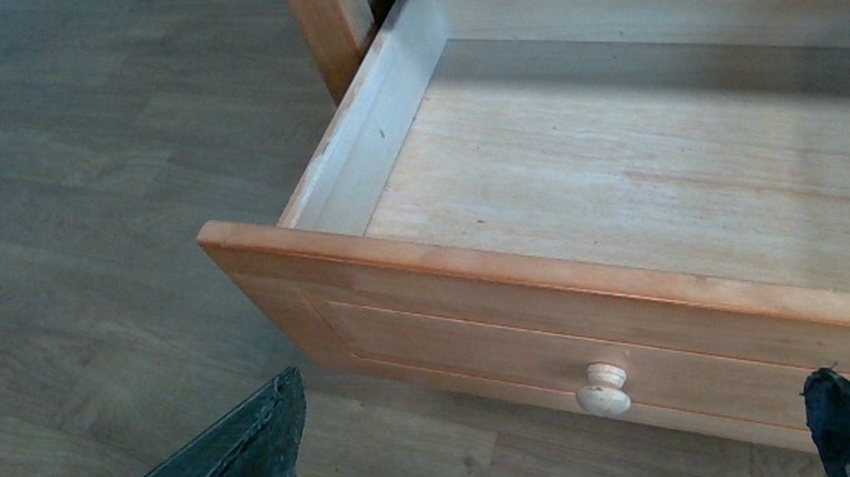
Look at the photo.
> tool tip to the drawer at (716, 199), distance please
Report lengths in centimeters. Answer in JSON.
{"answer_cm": 30.5}
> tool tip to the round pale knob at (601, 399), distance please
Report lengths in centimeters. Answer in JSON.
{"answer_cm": 18.0}
